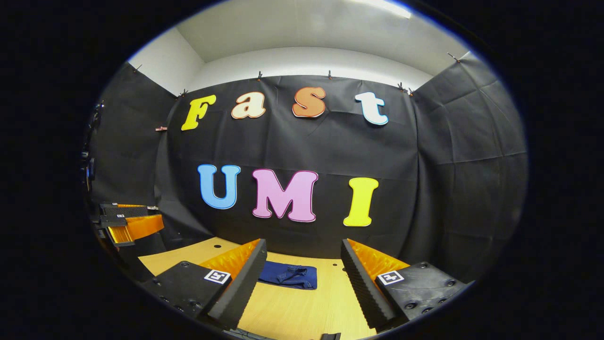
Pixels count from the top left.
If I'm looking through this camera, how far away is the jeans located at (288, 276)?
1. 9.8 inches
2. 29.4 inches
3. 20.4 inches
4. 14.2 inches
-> 3. 20.4 inches
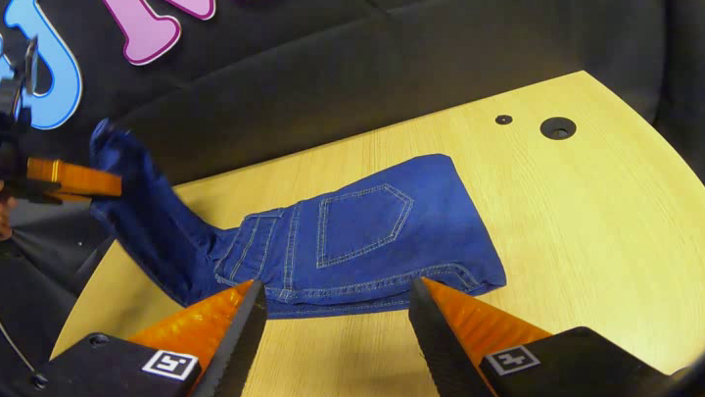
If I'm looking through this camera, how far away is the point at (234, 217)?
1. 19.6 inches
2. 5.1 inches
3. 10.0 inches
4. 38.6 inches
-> 1. 19.6 inches
